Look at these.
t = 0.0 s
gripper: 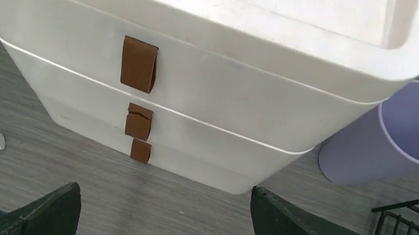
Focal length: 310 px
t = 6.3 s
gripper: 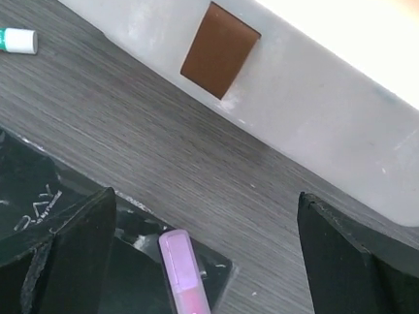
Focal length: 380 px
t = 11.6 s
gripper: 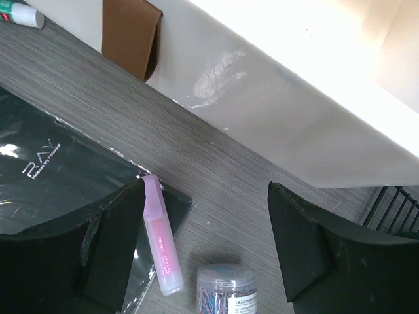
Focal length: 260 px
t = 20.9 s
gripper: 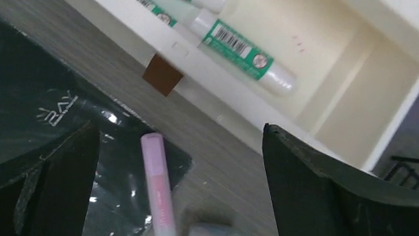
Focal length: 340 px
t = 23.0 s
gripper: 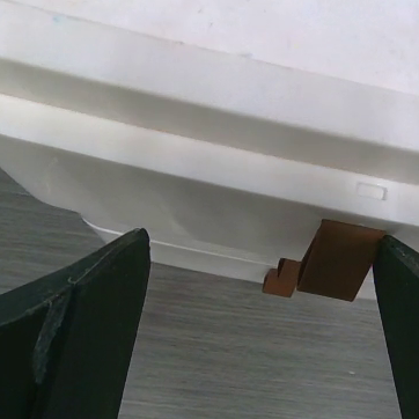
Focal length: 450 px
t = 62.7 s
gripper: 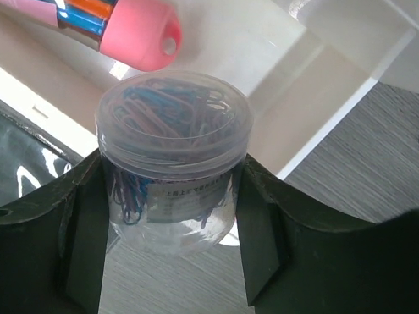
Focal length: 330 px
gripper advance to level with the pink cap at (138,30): 0.066 metres.
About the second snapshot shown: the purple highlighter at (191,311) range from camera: 0.276 metres.
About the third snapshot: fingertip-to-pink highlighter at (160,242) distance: 0.129 metres.
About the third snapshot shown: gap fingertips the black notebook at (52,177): 0.184 metres.
